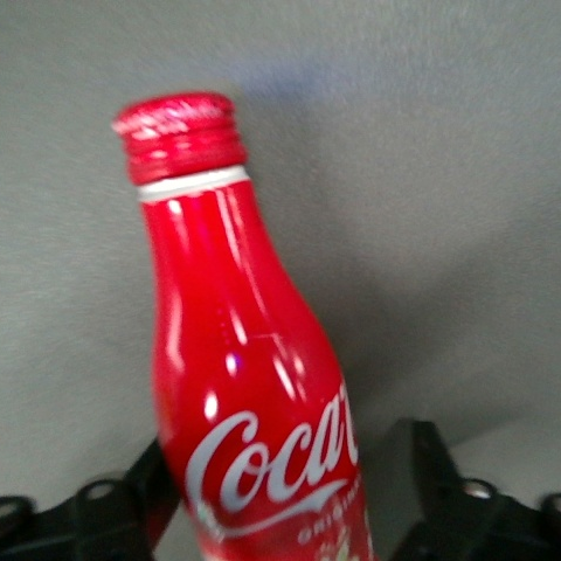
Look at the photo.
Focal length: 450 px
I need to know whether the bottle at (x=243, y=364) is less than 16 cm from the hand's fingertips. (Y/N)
Y.
